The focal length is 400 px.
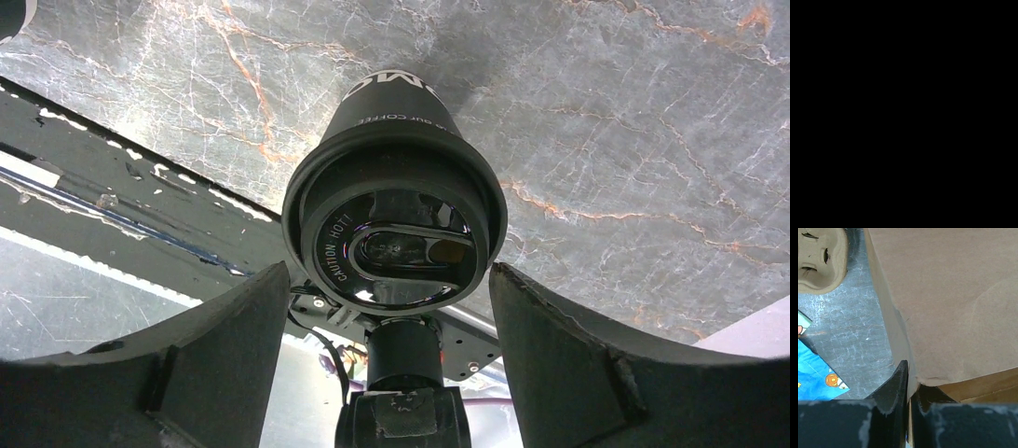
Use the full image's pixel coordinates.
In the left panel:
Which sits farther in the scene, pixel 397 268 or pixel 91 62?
pixel 91 62

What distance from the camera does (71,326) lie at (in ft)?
1.181

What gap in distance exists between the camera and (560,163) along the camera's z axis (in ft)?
0.881

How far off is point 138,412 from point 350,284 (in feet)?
0.336

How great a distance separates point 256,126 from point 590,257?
10.60 inches

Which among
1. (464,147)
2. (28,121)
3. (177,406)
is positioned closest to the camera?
(177,406)

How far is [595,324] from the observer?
8.7 centimetres

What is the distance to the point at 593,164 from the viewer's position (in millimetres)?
270

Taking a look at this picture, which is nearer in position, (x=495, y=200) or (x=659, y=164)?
(x=495, y=200)

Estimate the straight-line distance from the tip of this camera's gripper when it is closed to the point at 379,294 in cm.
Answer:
1.9

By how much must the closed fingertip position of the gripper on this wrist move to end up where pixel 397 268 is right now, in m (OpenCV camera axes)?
(0.003, 0.001, 0.010)

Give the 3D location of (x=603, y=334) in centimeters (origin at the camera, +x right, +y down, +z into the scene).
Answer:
(4.3, 2.2, 8.1)

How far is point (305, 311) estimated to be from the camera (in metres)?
0.346

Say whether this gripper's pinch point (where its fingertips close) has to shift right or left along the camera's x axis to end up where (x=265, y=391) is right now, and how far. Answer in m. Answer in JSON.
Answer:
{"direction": "left", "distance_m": 0.036}

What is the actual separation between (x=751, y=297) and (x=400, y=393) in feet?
1.086

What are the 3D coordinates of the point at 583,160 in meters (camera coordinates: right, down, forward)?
(0.127, -0.043, 0.267)

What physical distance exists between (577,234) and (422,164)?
0.219m

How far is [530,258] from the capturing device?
0.321m

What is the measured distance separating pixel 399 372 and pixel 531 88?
0.217 metres

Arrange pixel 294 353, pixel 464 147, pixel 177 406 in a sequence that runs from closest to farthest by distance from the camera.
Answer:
pixel 177 406 < pixel 464 147 < pixel 294 353

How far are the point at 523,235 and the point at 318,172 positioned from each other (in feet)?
0.683

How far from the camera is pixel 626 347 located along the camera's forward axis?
71mm

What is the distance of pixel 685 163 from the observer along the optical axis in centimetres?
27.0

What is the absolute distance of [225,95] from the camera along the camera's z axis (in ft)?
0.773

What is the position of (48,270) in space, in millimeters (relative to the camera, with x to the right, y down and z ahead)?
(-273, 35, 316)

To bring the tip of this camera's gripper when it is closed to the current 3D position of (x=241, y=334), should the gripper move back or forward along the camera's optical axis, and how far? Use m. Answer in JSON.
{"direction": "back", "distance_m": 0.050}
